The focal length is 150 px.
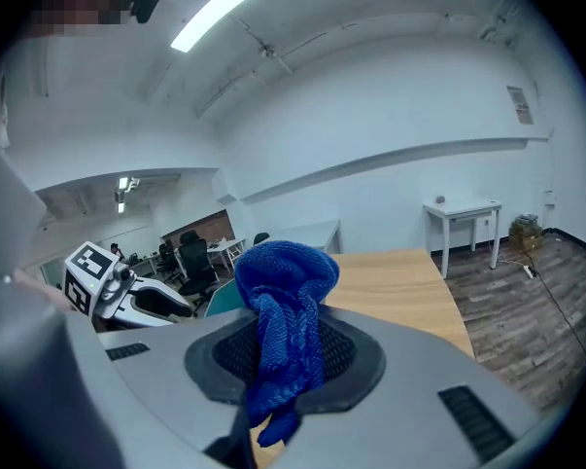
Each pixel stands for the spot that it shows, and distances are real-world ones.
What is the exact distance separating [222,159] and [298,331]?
3.09 meters

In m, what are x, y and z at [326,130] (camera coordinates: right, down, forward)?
(0.454, -1.384, 1.711)

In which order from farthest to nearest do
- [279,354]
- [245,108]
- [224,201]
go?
[224,201] → [245,108] → [279,354]

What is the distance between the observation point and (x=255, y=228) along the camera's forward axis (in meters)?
2.83

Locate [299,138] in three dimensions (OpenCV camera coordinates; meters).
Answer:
(0.107, -1.365, 1.878)

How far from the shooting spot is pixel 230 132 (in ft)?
7.35

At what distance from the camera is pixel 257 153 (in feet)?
7.23

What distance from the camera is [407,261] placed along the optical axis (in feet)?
2.14

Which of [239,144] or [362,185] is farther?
[239,144]

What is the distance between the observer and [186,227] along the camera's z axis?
382.7 centimetres

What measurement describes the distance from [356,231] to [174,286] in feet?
14.71

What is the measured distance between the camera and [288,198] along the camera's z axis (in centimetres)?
236.7

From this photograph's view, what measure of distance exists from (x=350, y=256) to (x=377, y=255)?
168mm

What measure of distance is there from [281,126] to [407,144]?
5.737ft

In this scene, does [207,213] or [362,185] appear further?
[207,213]

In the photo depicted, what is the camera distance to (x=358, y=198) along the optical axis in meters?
1.93

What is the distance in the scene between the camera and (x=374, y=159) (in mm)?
1668

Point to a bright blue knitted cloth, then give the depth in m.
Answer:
[288, 276], 0.089 m
